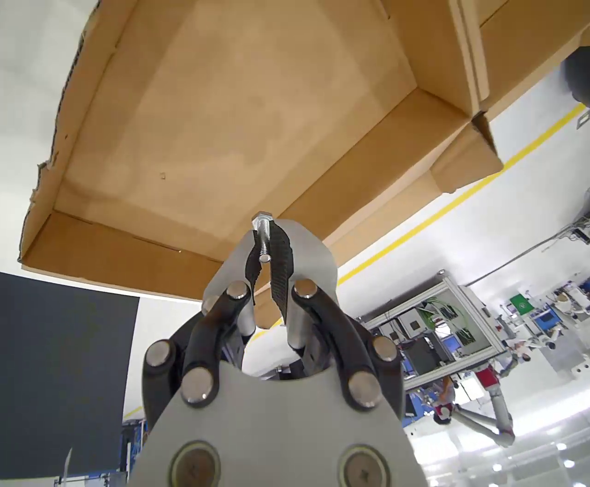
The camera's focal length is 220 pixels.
I need the depth offset of the spot at pixel x=445, y=432 relative to the spot at pixel x=209, y=43, please. Reply in plain English.
The spot at pixel x=445, y=432 sits 433.8 cm further back.
Depth estimate for the spot at pixel x=129, y=163, please. Reply in plain English.
Roughly 18.8 cm.
Tell me how far into the scene the spot at pixel x=268, y=372 sits, measured from the camera. Reply in plain English.
That's 410.4 cm.
Say whether the spot at pixel x=416, y=311 is located less than 500 cm from the camera that shot this. Reply YES or NO.
YES
So how far away from us is the spot at pixel x=88, y=190 in this picture? Reply in plain English.
Its depth is about 19.3 cm.
I'm wondering how far the spot at pixel x=416, y=311 is from the spot at pixel x=268, y=372. Reply in plain English.
roughly 295.2 cm
